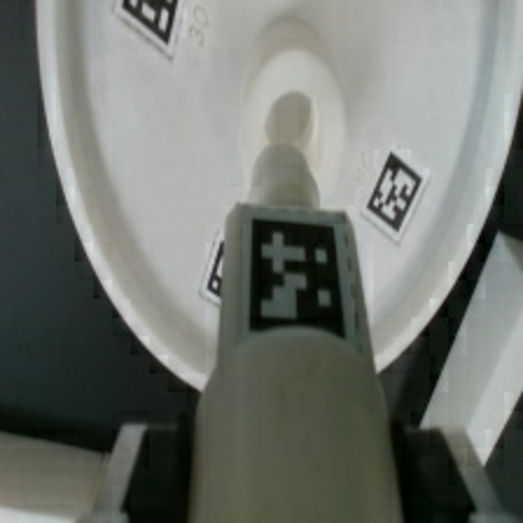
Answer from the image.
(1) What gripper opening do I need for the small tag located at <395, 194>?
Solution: Around 2 centimeters
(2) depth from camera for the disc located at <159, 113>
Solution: Around 17 centimeters
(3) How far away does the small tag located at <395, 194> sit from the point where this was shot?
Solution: Around 19 centimeters
